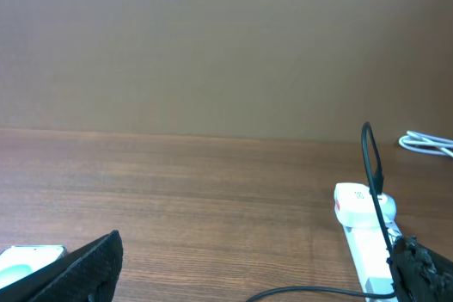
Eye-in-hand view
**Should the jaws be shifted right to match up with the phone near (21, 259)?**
no

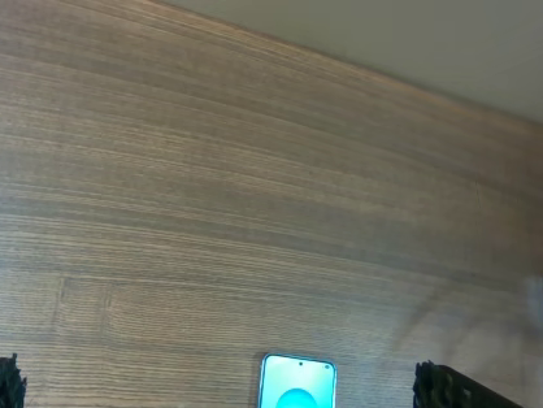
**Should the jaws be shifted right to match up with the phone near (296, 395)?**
yes

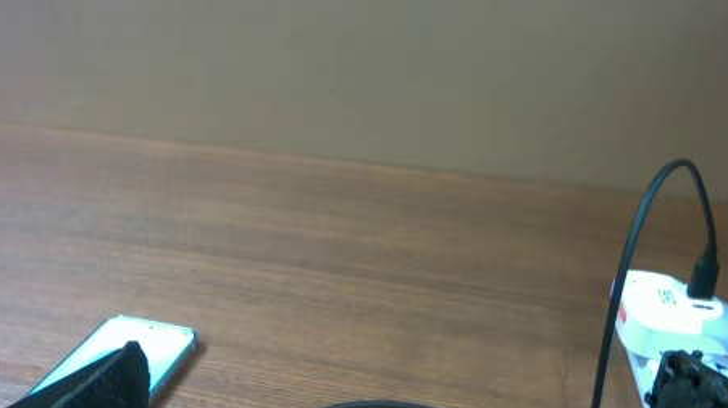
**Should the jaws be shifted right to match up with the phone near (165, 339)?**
no

